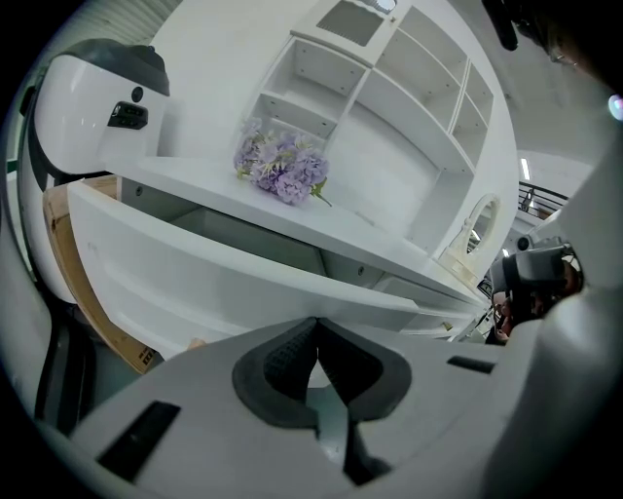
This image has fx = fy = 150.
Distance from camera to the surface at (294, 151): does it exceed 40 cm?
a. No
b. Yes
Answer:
a. No
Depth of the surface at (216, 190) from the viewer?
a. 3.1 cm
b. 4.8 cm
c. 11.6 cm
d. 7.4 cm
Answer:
c. 11.6 cm
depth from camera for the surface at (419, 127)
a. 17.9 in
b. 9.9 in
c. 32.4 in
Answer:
a. 17.9 in
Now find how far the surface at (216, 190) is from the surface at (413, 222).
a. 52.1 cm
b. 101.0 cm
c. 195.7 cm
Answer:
b. 101.0 cm
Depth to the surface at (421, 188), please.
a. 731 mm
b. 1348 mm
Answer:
a. 731 mm
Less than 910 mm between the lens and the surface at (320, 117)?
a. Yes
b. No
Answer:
a. Yes
